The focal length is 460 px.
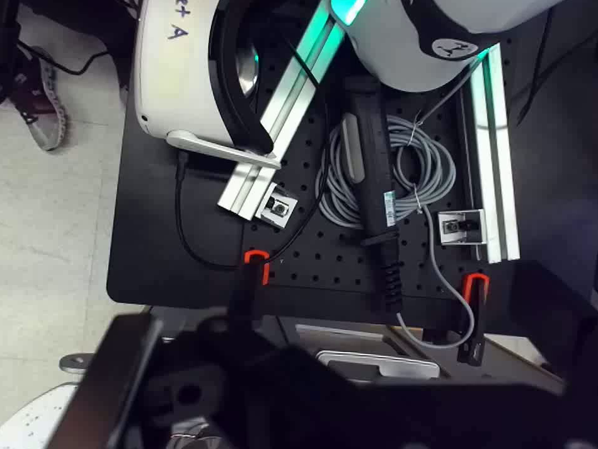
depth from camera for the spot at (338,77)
I'd estimate 52.7 cm.
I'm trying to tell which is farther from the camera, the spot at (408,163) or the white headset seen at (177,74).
The spot at (408,163), by depth.
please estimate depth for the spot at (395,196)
Its depth is about 56.5 cm.
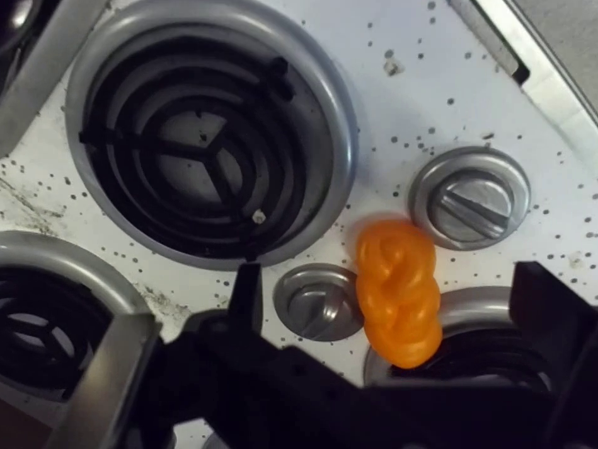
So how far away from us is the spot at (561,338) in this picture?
It's 13.0 cm away.
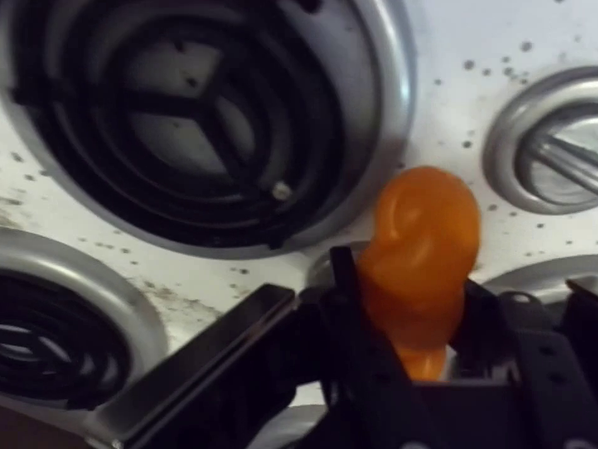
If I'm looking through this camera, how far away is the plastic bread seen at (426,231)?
It's about 13.4 cm away.
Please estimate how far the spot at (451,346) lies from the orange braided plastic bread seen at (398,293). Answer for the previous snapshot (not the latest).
It comes to 5.6 cm.
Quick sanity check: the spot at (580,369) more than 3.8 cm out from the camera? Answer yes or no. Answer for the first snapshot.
Yes.
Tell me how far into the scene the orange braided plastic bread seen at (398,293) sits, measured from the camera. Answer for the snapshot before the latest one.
Around 21.2 cm.
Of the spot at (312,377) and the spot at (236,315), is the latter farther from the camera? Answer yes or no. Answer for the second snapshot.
Yes.
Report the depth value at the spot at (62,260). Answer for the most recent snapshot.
It's about 21.0 cm away.
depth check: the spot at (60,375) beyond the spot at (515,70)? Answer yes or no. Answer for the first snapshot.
Yes.
